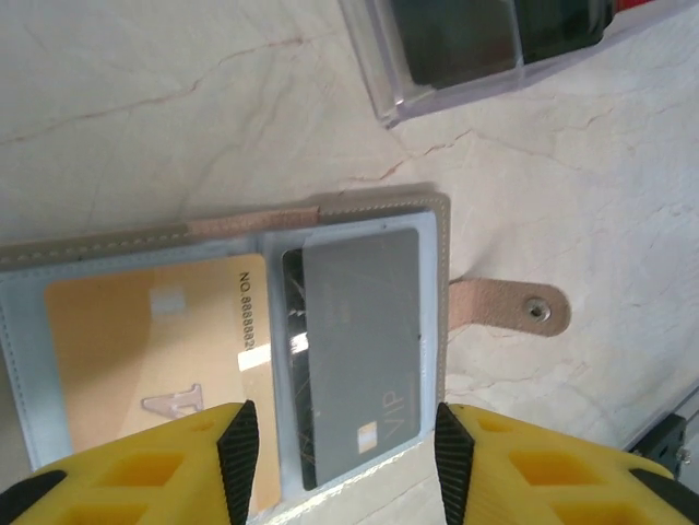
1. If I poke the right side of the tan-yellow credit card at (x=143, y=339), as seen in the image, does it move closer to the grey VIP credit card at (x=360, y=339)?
no
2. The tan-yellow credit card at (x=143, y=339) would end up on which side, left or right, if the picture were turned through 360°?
left
